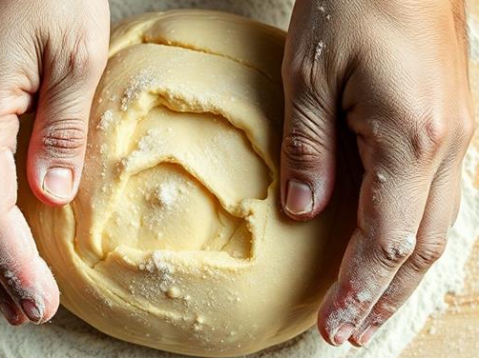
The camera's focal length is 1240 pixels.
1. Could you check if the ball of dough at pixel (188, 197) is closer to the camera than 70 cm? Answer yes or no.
yes
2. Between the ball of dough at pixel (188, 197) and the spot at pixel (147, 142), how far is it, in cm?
approximately 2.8 cm
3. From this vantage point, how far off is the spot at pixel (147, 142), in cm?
approximately 51.5 cm
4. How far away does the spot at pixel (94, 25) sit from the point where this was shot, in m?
approximately 0.511 m
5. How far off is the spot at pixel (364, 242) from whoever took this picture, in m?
approximately 0.506 m
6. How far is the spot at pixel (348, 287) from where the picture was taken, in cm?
approximately 51.1 cm
